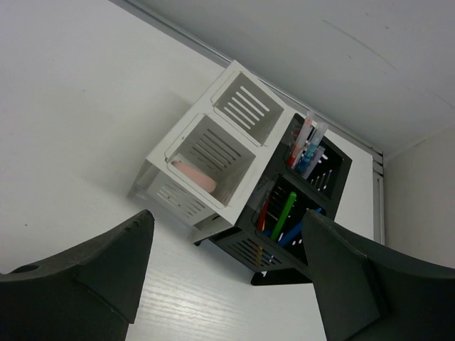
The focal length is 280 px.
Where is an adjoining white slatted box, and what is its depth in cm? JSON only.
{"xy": [231, 148], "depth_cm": 33.0}
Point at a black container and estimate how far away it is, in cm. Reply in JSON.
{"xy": [285, 264], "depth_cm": 31.6}
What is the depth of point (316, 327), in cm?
41.6
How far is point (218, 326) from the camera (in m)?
0.354
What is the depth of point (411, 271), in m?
0.066
